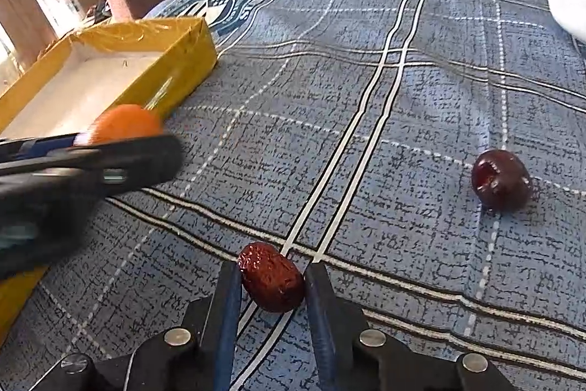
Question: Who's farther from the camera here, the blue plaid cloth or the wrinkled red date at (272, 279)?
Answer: the blue plaid cloth

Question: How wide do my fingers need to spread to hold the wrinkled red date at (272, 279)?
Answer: 0.019 metres

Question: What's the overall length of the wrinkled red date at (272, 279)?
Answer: 0.029 metres

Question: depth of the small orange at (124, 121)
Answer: 0.117 metres

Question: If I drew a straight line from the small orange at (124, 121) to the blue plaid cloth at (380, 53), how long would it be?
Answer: 0.175 metres

